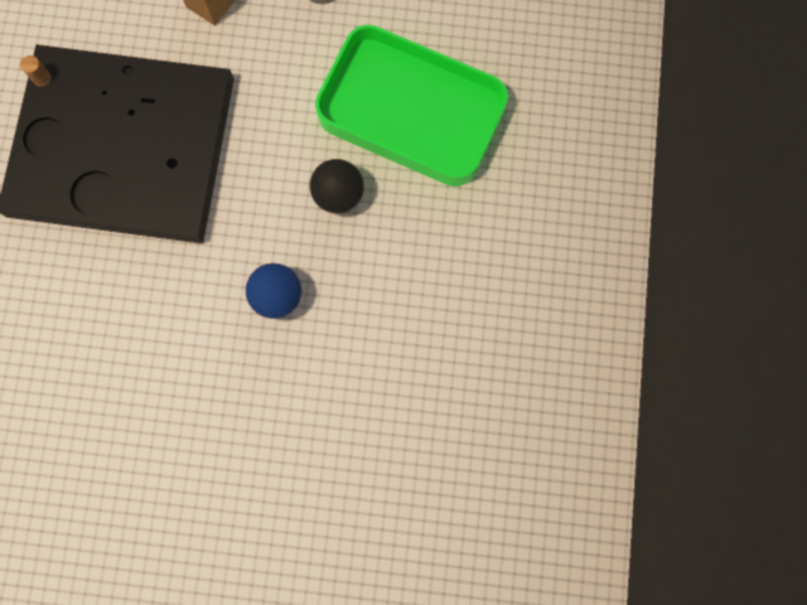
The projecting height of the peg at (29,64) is 1.3 inches.
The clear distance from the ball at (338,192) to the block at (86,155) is 4.1 inches.
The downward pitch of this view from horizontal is 79 degrees.
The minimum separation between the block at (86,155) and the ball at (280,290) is 2.7 inches.
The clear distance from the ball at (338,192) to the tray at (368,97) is 1.2 inches.
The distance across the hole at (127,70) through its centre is 0.5 inches.
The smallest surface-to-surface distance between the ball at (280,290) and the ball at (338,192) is 2.8 inches.
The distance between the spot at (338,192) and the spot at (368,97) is 5.3 inches.
